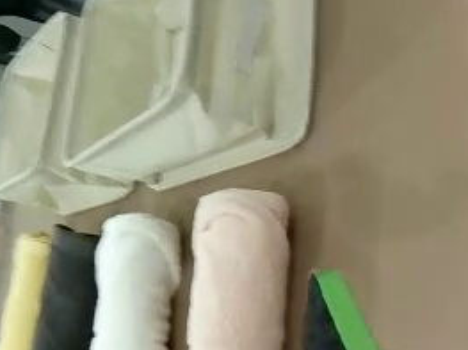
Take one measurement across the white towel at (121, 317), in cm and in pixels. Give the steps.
True size ≈ 7.4 cm
Endpoints: (94, 315), (169, 321)
Size in pixels = √((169 − 94)² + (321 − 315)²) = 75 px
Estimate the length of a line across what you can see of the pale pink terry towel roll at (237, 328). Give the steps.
True size ≈ 7.6 cm
Endpoints: (188, 323), (284, 334)
Size in pixels = √((284 − 188)² + (334 − 323)²) = 97 px
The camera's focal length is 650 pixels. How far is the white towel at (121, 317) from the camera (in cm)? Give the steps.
Distance = focal length × true size / size in pixels = 650 × 7.4 / 75 = 64.1 cm
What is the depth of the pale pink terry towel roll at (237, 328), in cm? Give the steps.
Distance = focal length × true size / size in pixels = 650 × 7.6 / 97 = 50.9 cm
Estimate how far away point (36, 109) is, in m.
1.038
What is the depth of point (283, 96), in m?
0.527
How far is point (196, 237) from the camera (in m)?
0.503
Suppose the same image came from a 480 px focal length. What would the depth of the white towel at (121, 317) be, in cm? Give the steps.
Distance = focal length × true size / size in pixels = 480 × 7.4 / 75 = 47.4 cm
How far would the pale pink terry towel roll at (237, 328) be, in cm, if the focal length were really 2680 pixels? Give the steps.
Distance = focal length × true size / size in pixels = 2680 × 7.6 / 97 = 210.0 cm
